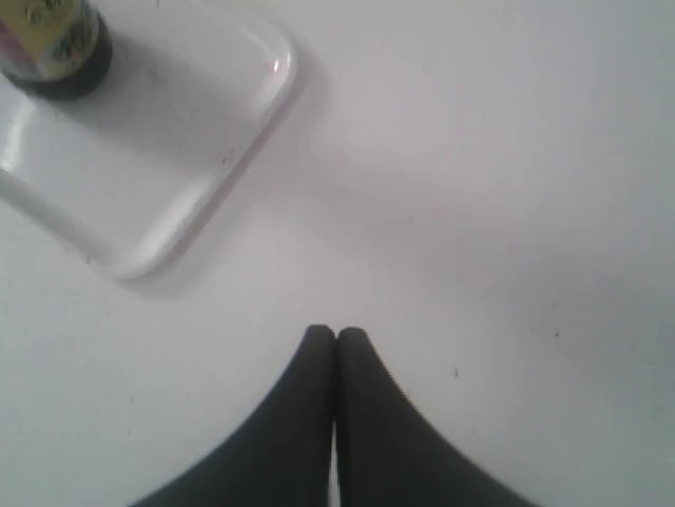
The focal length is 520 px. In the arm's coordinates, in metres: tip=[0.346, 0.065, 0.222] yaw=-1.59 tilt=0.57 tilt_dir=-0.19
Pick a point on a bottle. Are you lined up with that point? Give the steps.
Bottle: at (55, 41)
Spot straight below the gripper: (291, 349)
Gap right in the picture ≈ -0.134 m
Gap up in the picture ≈ 0.160 m
Picture right, in the arm's axes = (cos(yaw), sin(yaw)) = (cos(-1.59), sin(-1.59)) = (-0.019, -1.000)
Picture up, in the arm's axes = (-sin(yaw), cos(yaw)) = (1.000, -0.019)
Move = gap right × picture right + gap up × picture up = -0.134 × (-0.019, -1.000) + 0.160 × (1.000, -0.019) = (0.163, 0.131) m
Target = tip + move = (0.346, 0.065) + (0.163, 0.131) = (0.509, 0.196) m
Distance to move = √(0.163² + 0.131²) = 0.209 m
Lined up (within 0.02 m)? 0.209 ≥ 0.02, so no
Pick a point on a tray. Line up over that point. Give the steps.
Tray: at (116, 169)
Spot straight below the gripper: (291, 349)
Gap right in the picture ≈ -0.116 m
Gap up in the picture ≈ 0.112 m
Picture right, in the arm's axes = (cos(yaw), sin(yaw)) = (cos(-1.59), sin(-1.59)) = (-0.019, -1.000)
Picture up, in the arm's axes = (-sin(yaw), cos(yaw)) = (1.000, -0.019)
Move = gap right × picture right + gap up × picture up = -0.116 × (-0.019, -1.000) + 0.112 × (1.000, -0.019) = (0.114, 0.114) m
Target = tip + move = (0.346, 0.065) + (0.114, 0.114) = (0.460, 0.179) m
Distance to move = √(0.114² + 0.114²) = 0.161 m
Lined up already (within 0.02 m)? 0.161 ≥ 0.02, so no
